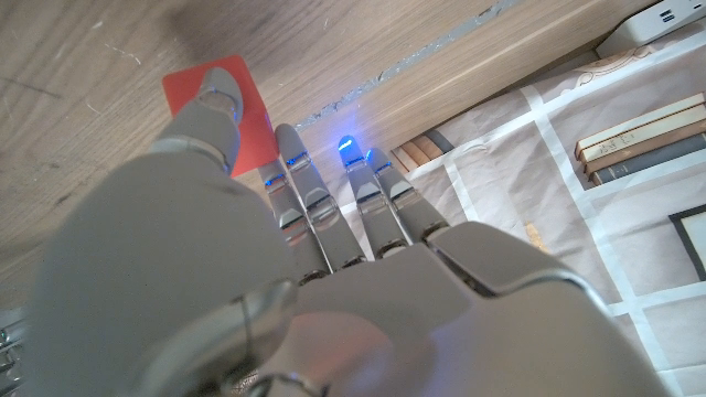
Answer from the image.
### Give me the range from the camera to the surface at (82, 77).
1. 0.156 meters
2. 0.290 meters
1.

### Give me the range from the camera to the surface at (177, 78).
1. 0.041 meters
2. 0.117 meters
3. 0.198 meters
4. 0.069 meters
2.

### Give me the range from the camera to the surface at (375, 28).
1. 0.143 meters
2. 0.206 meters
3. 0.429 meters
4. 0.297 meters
2.

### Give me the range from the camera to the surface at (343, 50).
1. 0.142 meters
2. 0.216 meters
2.

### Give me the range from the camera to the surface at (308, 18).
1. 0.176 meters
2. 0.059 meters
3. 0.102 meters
1.

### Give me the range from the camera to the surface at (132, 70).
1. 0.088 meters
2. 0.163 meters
2.

